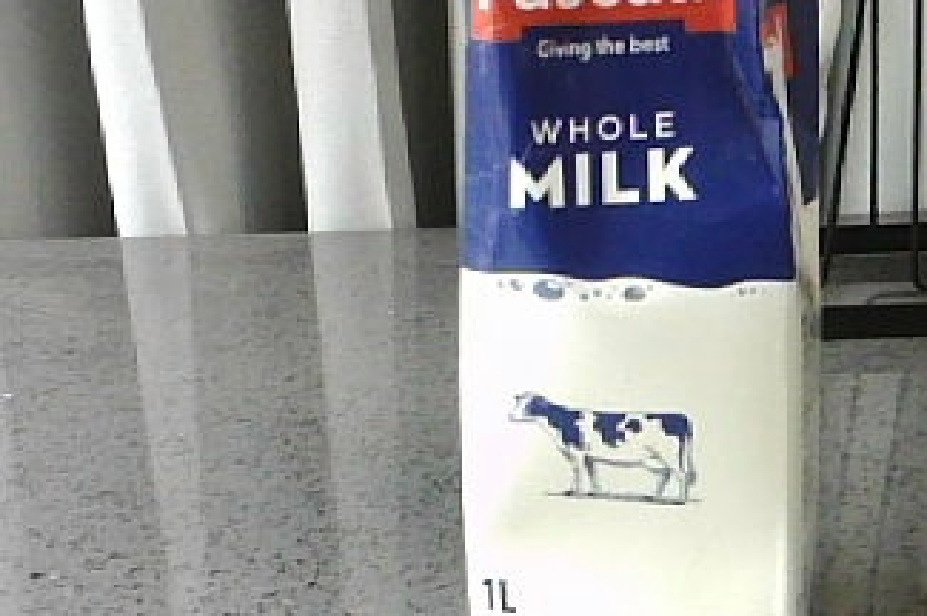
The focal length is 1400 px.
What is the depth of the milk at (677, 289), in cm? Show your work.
Actual span ≈ 6.7 cm
Edge pixels: (460, 289), (802, 289)
Span in the image = 802 - 460 = 342 px
Distance = focal length × actual span / span in the image = 1400 × 6.7 / 342 = 27.4 cm
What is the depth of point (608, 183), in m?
0.269
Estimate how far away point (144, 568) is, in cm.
40.8
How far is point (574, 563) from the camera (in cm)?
30.4
